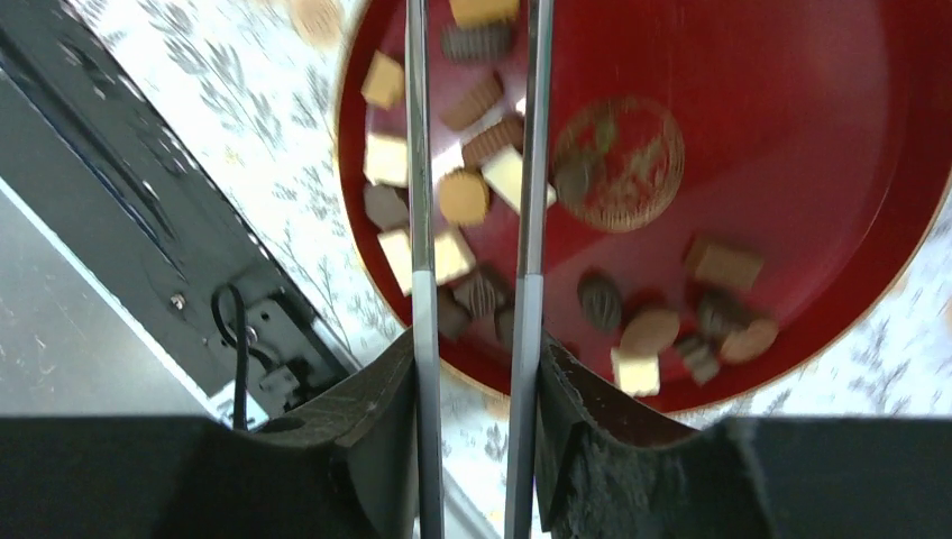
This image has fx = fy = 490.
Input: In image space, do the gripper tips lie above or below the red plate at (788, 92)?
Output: below
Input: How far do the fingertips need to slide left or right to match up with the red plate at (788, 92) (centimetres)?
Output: right 15.6 centimetres
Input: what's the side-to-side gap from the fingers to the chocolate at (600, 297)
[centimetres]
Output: right 6.9 centimetres
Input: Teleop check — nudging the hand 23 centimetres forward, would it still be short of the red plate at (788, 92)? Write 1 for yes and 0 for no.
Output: 0
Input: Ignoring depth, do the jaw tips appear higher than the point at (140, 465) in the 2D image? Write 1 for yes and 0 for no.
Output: 1
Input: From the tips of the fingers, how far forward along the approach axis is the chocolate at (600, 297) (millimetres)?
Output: 86 millimetres
